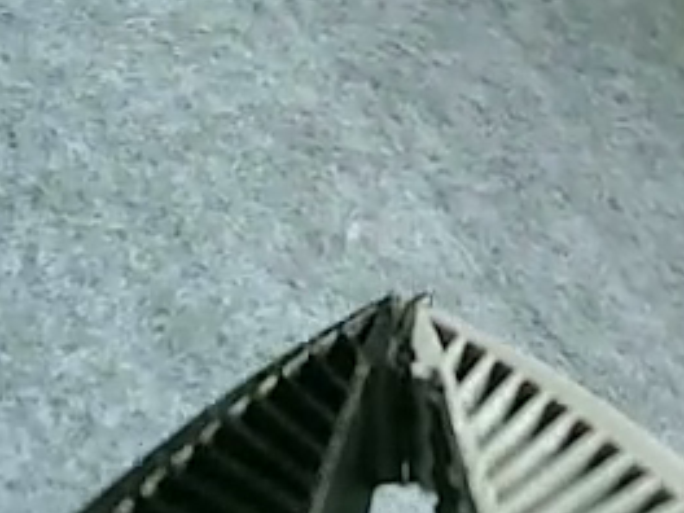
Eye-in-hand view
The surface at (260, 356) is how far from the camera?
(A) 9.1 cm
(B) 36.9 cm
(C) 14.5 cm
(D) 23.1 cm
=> (D)
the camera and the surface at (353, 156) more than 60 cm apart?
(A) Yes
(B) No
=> (B)
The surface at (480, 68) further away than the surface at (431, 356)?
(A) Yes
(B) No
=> (A)
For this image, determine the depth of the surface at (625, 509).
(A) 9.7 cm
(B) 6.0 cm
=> (A)
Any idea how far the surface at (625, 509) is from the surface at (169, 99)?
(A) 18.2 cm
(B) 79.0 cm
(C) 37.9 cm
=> (A)
